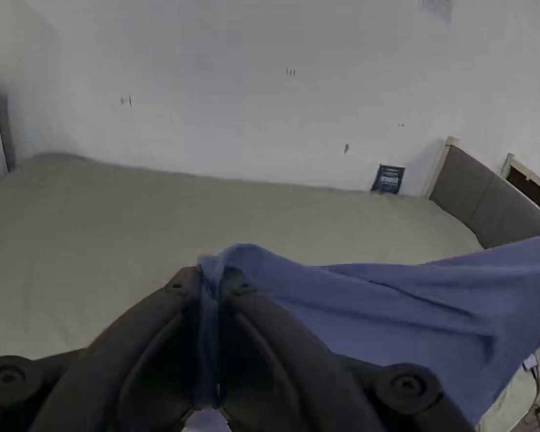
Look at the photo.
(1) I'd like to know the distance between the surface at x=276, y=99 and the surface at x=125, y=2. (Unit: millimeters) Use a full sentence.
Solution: The 3D distance between the surface at x=276, y=99 and the surface at x=125, y=2 comes to 707 mm.
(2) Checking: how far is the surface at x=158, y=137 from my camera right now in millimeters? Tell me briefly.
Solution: The depth at the surface at x=158, y=137 is 1032 mm.
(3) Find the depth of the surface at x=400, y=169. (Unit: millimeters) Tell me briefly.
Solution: The depth of the surface at x=400, y=169 is 1364 mm.
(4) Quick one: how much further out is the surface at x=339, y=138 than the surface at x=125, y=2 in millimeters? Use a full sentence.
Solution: The surface at x=339, y=138 is farther from the camera than the surface at x=125, y=2 by 510 mm.
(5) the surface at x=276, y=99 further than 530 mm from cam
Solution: yes
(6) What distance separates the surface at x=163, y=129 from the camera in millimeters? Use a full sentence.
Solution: The camera is separated from the surface at x=163, y=129 by 1013 mm.
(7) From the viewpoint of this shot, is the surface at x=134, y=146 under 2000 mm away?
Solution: yes
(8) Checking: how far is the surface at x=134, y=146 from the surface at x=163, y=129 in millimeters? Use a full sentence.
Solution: The surface at x=163, y=129 lies at a distance from the surface at x=134, y=146 of about 152 mm.
